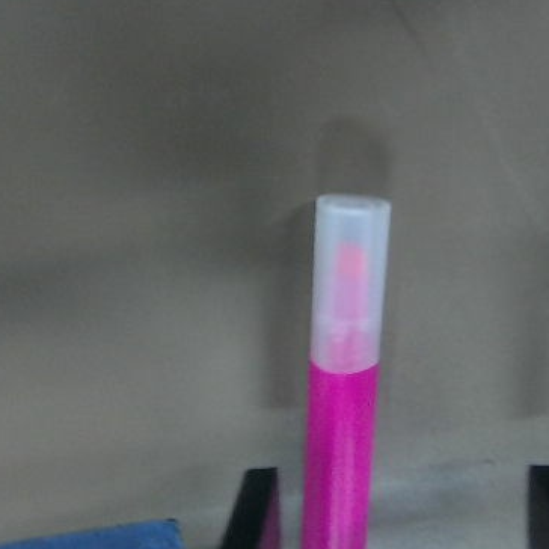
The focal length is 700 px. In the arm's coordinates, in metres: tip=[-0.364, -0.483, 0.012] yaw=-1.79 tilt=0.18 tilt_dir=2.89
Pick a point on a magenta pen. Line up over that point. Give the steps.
Magenta pen: at (352, 225)
Where the gripper would land: (396, 448)
Error right in the image ~ -0.010 m
Error up in the image ~ 0.064 m
Image right, in the arm's axes = (cos(yaw), sin(yaw)) = (cos(-1.79), sin(-1.79)) = (-0.217, -0.976)
Image up, in the arm's axes = (-sin(yaw), cos(yaw)) = (0.976, -0.217)
Move = error right * image right + error up * image up = -0.010 * (-0.217, -0.976) + 0.064 * (0.976, -0.217) = (0.065, -0.004) m
Target = tip + move = (-0.364, -0.483) + (0.065, -0.004) = (-0.299, -0.487) m
Length of the move = sqrt(0.065**2 + (-0.004)**2) = 0.065 m
Lined up before the move (within 0.02 m)? 0.065 >= 0.02, so no
